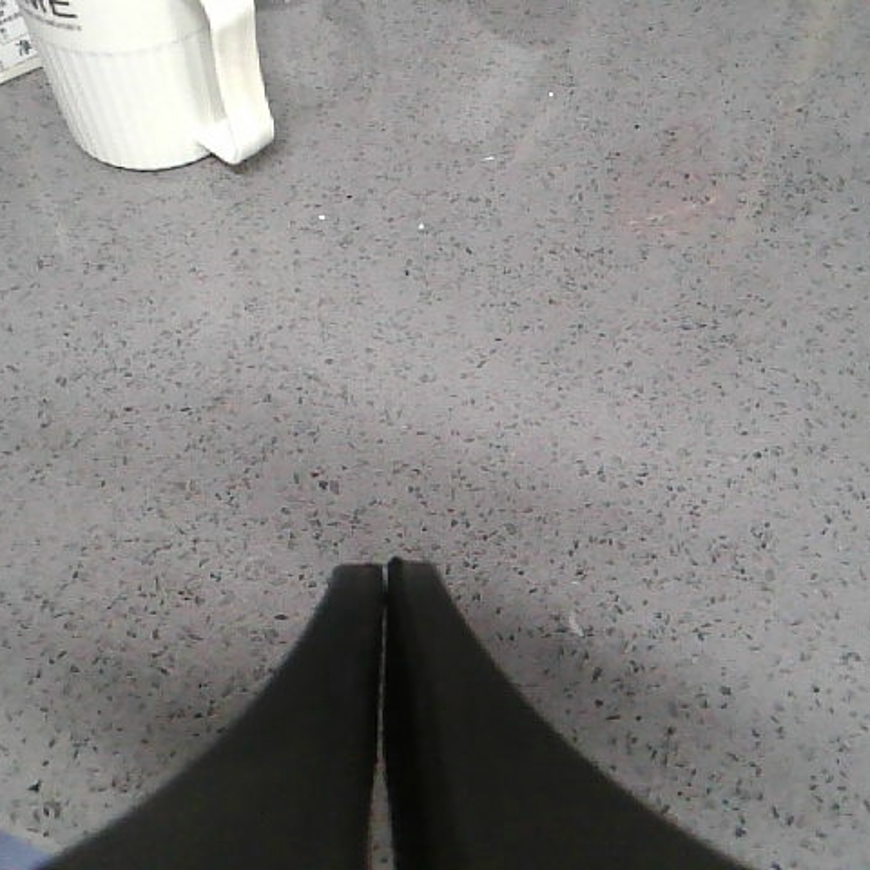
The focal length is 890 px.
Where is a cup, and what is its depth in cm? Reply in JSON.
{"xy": [156, 80], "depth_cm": 33.2}
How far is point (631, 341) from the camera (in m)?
0.302
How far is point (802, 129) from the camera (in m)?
0.362
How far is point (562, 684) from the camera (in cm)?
23.7
